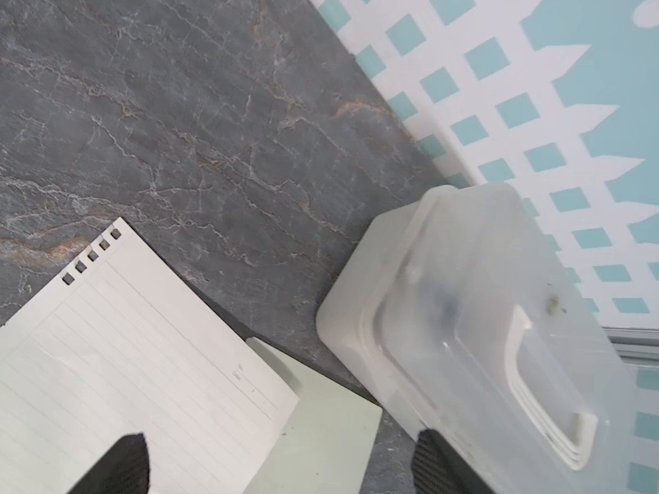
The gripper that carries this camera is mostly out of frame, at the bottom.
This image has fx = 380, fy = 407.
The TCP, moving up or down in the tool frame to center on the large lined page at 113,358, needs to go 3.0 inches down.
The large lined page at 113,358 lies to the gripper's left.
